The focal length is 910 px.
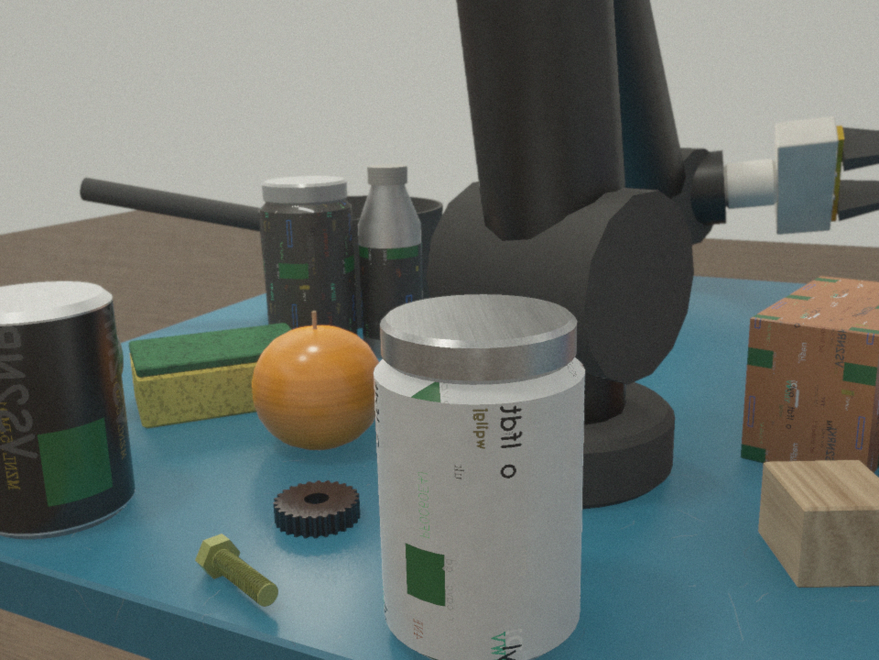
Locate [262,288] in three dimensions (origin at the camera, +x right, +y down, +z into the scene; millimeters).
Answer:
(-767, -180, 3936)

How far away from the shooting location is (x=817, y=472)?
0.40 meters

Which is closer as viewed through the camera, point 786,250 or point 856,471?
point 856,471

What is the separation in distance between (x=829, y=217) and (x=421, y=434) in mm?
724

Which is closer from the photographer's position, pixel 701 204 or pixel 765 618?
pixel 765 618

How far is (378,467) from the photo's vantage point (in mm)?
332

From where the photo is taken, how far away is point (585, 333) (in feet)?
1.36

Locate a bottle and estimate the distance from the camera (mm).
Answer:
(387, 249), 675 mm

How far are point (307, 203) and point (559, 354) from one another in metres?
0.38

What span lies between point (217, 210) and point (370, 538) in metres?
0.49

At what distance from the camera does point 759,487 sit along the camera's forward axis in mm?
466

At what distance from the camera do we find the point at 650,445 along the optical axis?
1.474ft

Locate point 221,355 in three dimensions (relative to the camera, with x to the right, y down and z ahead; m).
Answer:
(-0.139, 0.016, 0.578)

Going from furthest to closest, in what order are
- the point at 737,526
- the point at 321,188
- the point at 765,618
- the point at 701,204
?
the point at 701,204 → the point at 321,188 → the point at 737,526 → the point at 765,618

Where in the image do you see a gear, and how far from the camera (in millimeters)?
(317, 509), 430 millimeters

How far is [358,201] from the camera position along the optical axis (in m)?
0.92

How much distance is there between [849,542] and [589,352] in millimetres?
133

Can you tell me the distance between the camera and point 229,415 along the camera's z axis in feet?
1.91

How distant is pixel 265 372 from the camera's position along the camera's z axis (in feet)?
1.65
